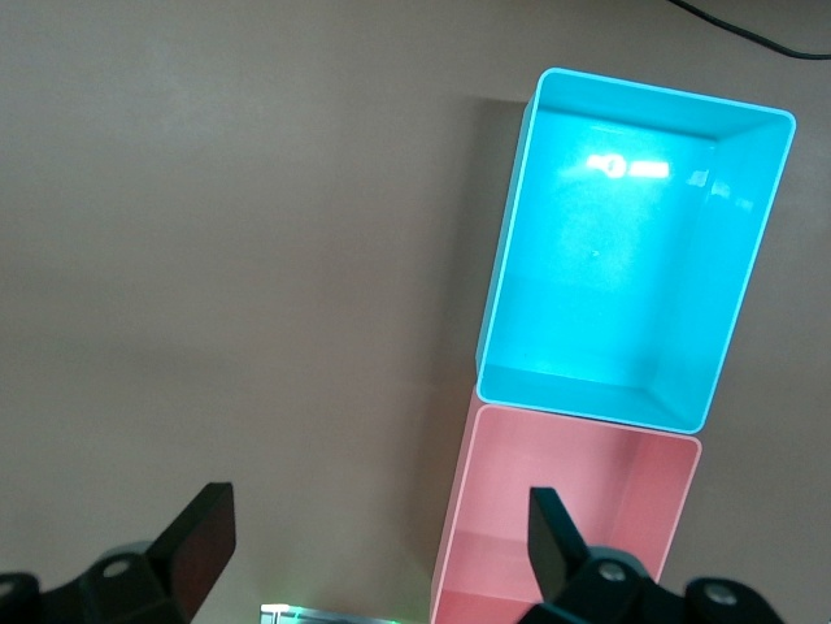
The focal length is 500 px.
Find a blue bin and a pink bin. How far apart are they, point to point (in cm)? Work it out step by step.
Blue bin: at (644, 185), depth ≈ 56.4 cm
Pink bin: at (621, 477), depth ≈ 63.5 cm
Difference across the image ≈ 35.3 cm
Depth difference = 63.5 - 56.4 = 7.1 cm
Total distance = √(difference across the image² + depth difference²) = √(35.3² + 7.1²) = 36.0 cm
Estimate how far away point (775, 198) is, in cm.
56.4
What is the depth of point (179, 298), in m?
0.588
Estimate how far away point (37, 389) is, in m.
0.611
